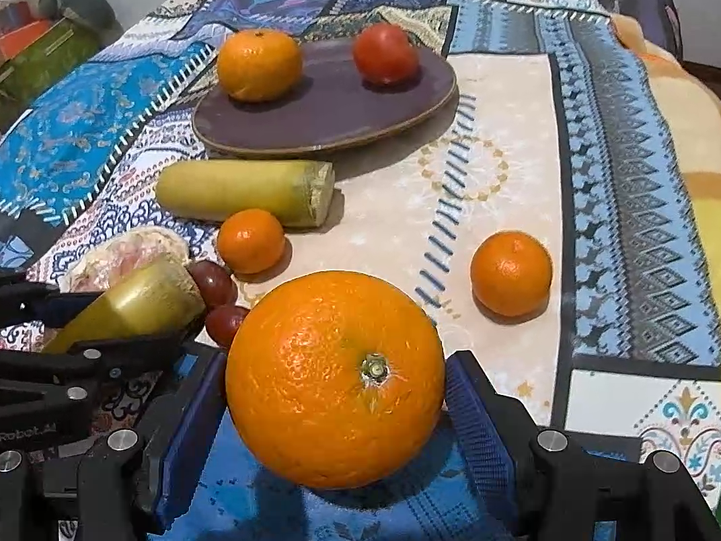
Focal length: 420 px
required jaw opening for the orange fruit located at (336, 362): 57mm
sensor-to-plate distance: 290mm
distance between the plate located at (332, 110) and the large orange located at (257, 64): 66mm
